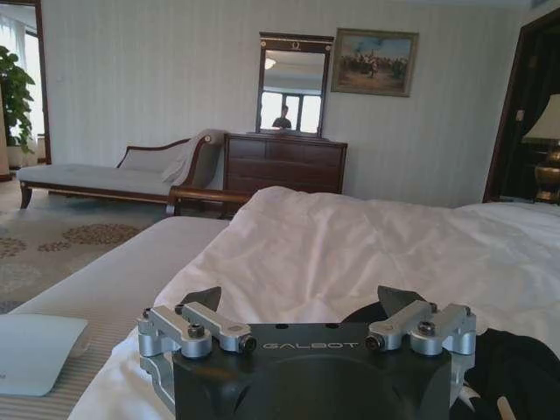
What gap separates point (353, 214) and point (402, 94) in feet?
8.73

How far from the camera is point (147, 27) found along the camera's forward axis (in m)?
3.54

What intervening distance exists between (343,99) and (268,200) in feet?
8.03

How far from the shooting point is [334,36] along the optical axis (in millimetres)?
3418

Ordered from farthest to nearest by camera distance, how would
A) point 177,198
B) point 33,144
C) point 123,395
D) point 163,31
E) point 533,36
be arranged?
point 33,144, point 163,31, point 533,36, point 177,198, point 123,395

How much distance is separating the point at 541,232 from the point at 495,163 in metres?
2.57

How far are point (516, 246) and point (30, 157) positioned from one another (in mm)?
5828

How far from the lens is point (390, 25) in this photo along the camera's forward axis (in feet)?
11.03

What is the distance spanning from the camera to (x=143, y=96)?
12.129ft

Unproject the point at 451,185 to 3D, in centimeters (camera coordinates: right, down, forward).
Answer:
(181.5, -31.1, 365.5)

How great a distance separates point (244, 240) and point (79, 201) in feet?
11.46

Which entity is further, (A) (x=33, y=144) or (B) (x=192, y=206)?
(A) (x=33, y=144)

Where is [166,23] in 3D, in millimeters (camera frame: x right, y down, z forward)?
(-1171, -1960, 3516)

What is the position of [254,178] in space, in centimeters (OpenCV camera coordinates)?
(-25.7, -34.8, 331.9)

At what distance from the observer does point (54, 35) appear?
3.63 metres

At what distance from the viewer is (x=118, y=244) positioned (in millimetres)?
2588

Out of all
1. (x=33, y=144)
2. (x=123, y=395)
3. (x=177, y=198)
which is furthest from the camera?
(x=33, y=144)

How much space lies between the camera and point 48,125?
12.592ft

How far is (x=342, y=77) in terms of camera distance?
11.478ft

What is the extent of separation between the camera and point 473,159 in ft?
11.74

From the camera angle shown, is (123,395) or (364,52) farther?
(364,52)

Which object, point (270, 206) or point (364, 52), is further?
point (364, 52)

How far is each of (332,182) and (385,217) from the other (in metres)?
1.94
